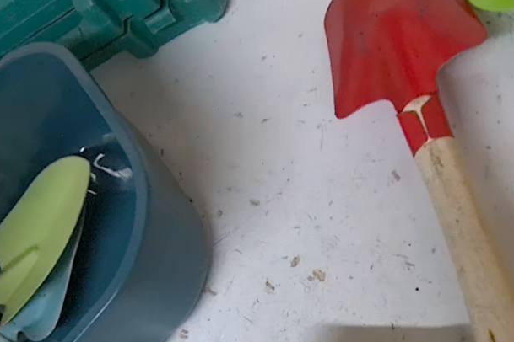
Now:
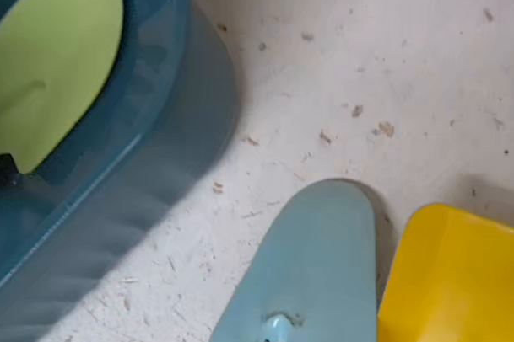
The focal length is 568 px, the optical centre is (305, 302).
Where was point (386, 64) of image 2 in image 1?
[316, 221]
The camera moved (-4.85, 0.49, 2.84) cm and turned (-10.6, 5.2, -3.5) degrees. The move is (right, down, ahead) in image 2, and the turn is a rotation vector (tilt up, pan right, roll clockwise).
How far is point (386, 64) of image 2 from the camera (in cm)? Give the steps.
Match in image 1: (316, 221)
Lens distortion: small, but non-square pixels can throw off triangulation
Depth ≈ 23.2 cm
